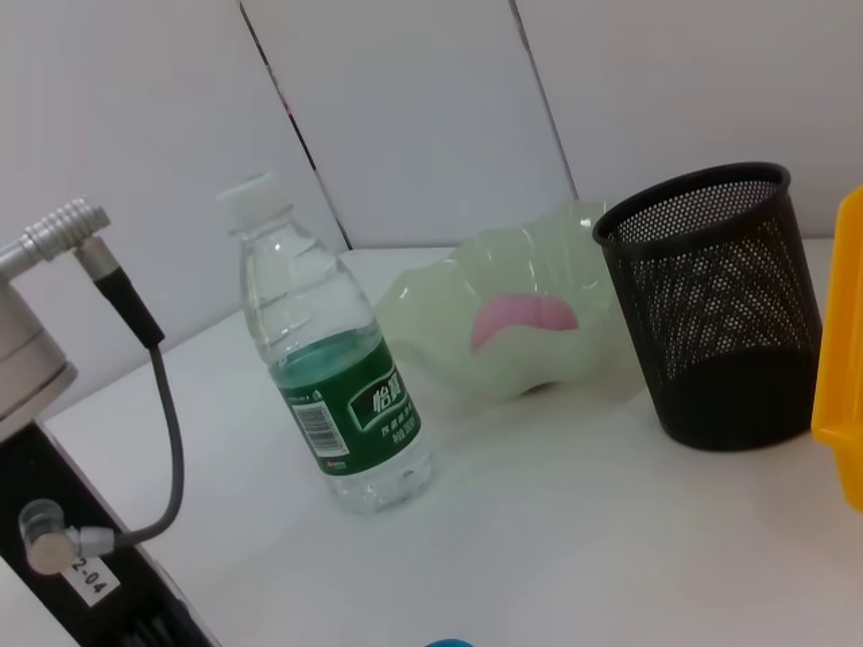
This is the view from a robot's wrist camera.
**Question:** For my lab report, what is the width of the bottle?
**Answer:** ~2.3 inches

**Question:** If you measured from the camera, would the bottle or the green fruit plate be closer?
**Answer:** the bottle

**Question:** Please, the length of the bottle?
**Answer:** ~6.9 inches

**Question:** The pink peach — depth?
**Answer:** ~18.1 inches

